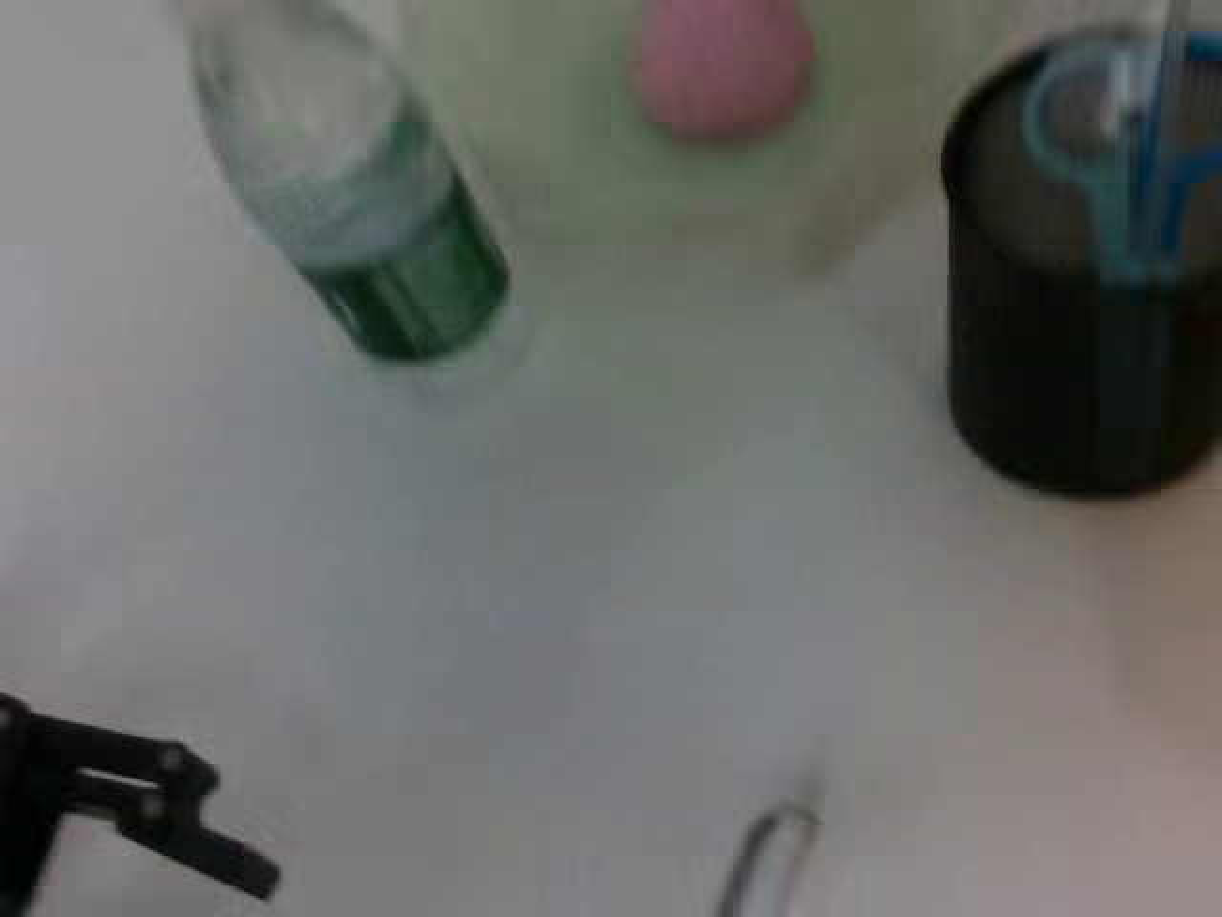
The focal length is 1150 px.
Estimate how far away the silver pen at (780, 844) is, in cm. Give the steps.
Actual size ≈ 1.6 cm
Opposite edges: (746, 832), (809, 855)
Apparent size = √((809 - 746)² + (855 - 832)²) = 67 px
Depth = focal length × actual size / apparent size = 1150 × 1.6 / 67 = 27.5 cm
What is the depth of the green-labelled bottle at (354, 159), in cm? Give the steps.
Actual size ≈ 5.9 cm
Opposite edges: (252, 221), (426, 117)
Apparent size = √((426 - 252)² + (221 - 117)²) = 203 px
Depth = focal length × actual size / apparent size = 1150 × 5.9 / 203 = 33.4 cm
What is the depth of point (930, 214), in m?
0.402
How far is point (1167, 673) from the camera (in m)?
0.302
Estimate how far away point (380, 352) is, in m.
0.373
